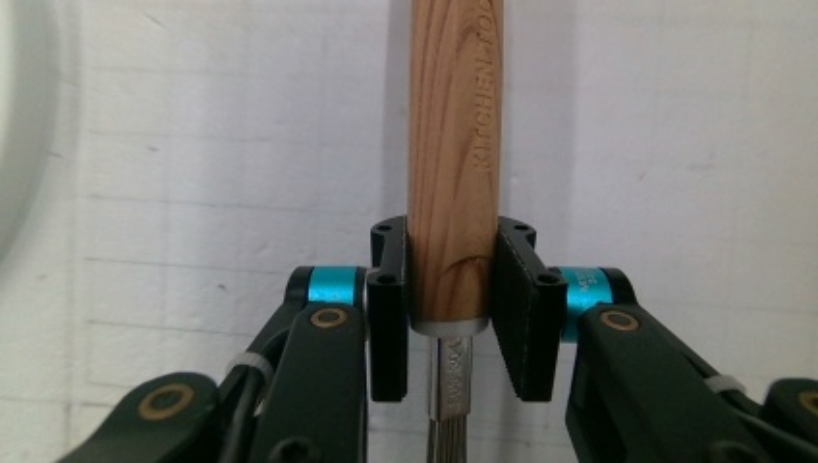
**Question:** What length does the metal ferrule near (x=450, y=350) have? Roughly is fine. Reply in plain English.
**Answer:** 2 cm.

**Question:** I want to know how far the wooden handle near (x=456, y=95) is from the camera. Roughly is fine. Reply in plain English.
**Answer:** Roughly 9 cm from the viewpoint.

